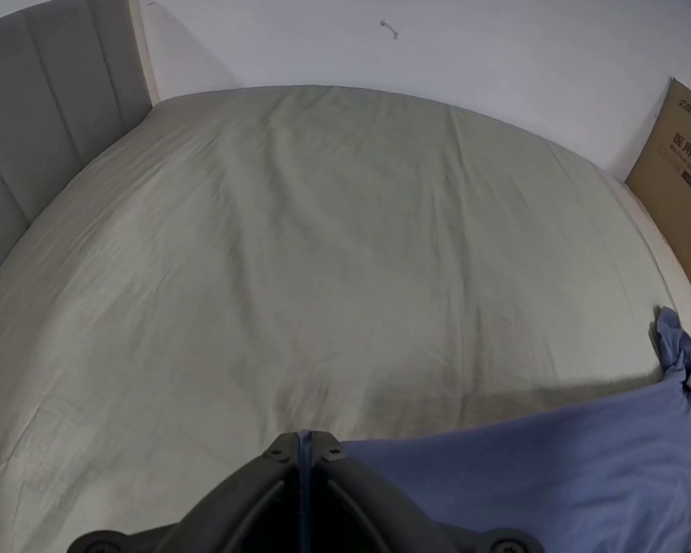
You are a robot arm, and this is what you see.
So how far away from us is the point at (378,220) in this picture?
(A) 788 millimetres
(B) 467 millimetres
(C) 164 millimetres
(D) 277 millimetres
(D)
What's the depth of the point at (388,171) in this frame?
(A) 342 millimetres
(B) 1198 millimetres
(C) 789 millimetres
(D) 519 millimetres
(A)
Estimate, in the real 3D scene, the distance from the point at (84,524) to the point at (305,386).
(A) 319 millimetres
(B) 180 millimetres
(B)
What is the distance between the camera and the point at (305,386)?
(A) 79 millimetres
(B) 167 millimetres
(B)
Along the viewing direction, how far away is the point at (337,294)?
(A) 395 millimetres
(B) 215 millimetres
(B)
How much extra distance from the camera does the point at (509,285) have compared with the point at (84,524)?
(A) 397 millimetres
(B) 257 millimetres
(C) 108 millimetres
(D) 167 millimetres
(D)
